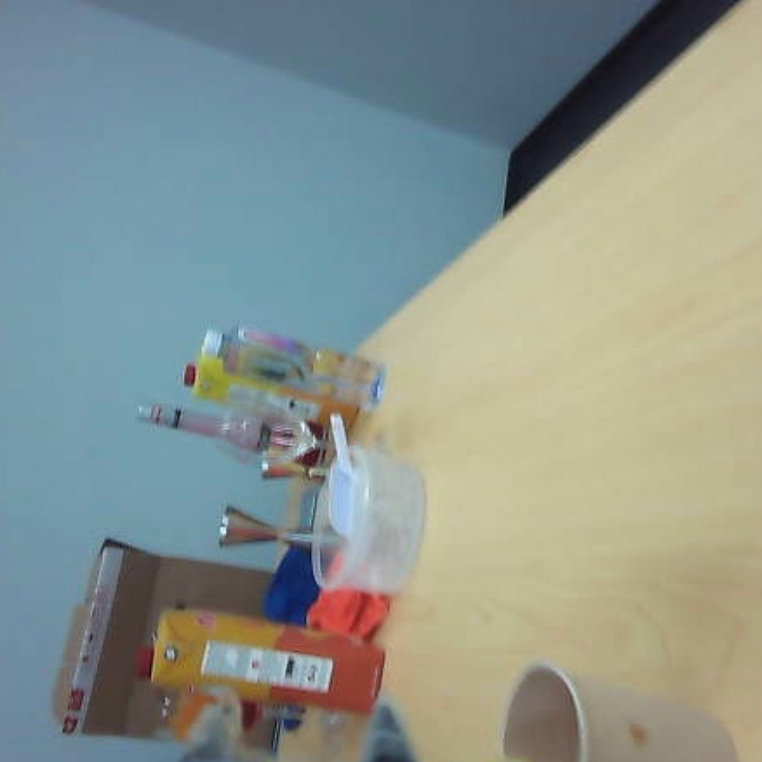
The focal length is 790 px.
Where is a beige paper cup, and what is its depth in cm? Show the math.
Pixel: (621, 757)
Opposite edges: (503, 749), (733, 749)
Apparent size = 733 - 503 = 230 px
True size ≈ 10.8 cm
Distance = focal length × true size / apparent size = 790 × 10.8 / 230 = 37.1 cm
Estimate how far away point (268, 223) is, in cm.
212.2
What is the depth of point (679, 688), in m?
0.423
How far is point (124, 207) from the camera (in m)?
1.975
